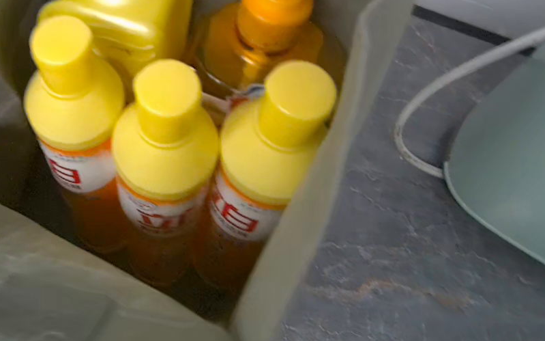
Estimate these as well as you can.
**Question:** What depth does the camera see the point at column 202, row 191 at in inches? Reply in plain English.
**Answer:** In this image, the depth of the point at column 202, row 191 is roughly 9.5 inches.

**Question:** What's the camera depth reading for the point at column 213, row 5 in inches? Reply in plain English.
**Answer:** The distance from the camera to the point at column 213, row 5 comes out to 11.2 inches.

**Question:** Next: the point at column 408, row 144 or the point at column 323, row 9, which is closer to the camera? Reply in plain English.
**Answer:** Of the two, the point at column 408, row 144 and the point at column 323, row 9, the one nearest the camera is the point at column 323, row 9.

